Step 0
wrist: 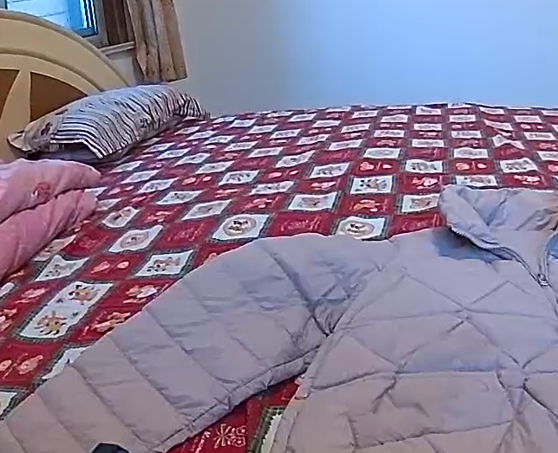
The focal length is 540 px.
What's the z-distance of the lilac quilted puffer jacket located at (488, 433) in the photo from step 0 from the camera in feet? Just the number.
1.2
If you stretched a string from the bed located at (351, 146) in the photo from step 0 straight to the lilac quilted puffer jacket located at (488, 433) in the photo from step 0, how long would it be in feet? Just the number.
3.1
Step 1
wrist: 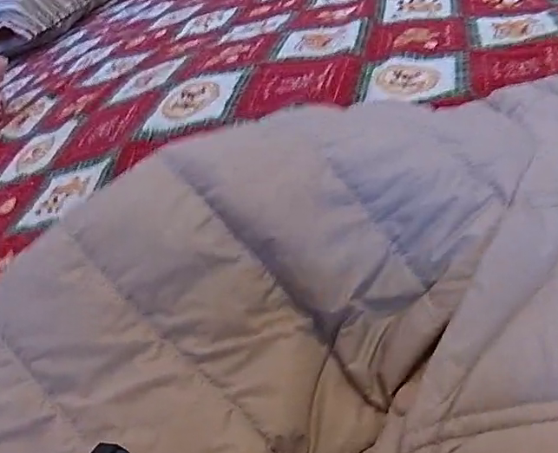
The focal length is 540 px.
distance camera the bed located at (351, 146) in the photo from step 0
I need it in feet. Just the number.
4.1
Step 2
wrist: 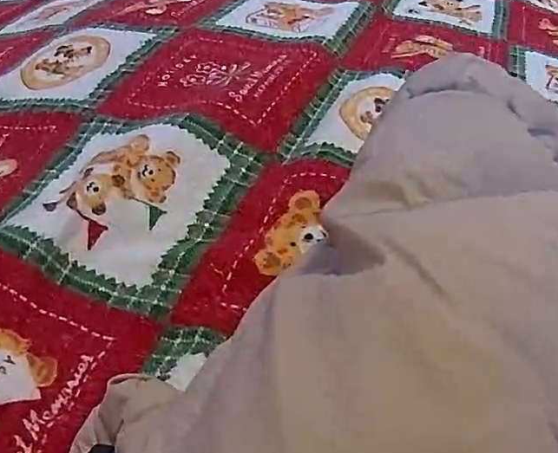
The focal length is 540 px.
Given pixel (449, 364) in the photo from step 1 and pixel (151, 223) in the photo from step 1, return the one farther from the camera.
pixel (151, 223) in the photo from step 1
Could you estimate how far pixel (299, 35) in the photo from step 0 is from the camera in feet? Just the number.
7.9
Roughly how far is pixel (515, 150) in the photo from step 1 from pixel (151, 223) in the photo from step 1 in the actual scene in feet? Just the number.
0.5
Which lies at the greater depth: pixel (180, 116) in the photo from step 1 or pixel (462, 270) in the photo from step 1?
pixel (180, 116) in the photo from step 1
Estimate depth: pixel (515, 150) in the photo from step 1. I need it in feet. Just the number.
0.7
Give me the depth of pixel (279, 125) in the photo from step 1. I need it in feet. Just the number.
0.8
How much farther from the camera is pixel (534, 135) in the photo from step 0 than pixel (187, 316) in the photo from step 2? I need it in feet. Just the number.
3.5
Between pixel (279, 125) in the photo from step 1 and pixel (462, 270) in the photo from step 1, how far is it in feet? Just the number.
0.3
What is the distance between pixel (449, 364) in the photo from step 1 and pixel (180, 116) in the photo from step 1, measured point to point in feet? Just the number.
1.2
